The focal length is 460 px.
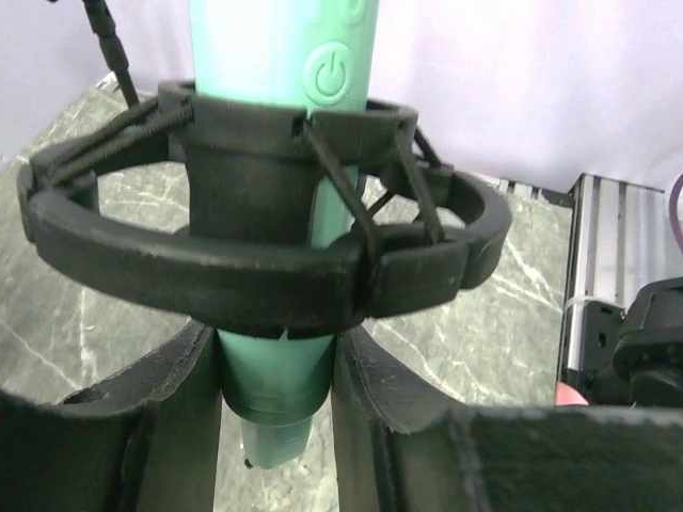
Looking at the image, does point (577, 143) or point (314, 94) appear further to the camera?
point (577, 143)

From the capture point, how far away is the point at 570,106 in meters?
0.543

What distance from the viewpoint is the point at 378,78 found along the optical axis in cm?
58.9

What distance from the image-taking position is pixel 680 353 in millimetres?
316

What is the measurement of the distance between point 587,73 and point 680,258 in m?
0.229

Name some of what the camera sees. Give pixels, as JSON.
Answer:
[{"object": "black ring mount", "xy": [256, 267]}]

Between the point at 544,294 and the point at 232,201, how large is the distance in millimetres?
484

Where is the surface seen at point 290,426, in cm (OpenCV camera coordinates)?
(-1.5, 4.8, 12.8)

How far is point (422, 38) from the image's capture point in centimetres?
53.0

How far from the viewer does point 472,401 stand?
434mm

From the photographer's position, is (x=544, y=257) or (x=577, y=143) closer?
(x=544, y=257)

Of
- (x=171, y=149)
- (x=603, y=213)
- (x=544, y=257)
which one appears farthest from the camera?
(x=603, y=213)

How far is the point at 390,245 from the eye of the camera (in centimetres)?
8.3

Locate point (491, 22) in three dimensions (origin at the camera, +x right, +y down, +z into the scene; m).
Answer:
(0.155, -0.244, 0.496)

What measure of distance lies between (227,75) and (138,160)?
2.9cm

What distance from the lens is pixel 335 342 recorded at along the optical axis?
120 mm

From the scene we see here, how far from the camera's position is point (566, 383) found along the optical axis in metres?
0.448
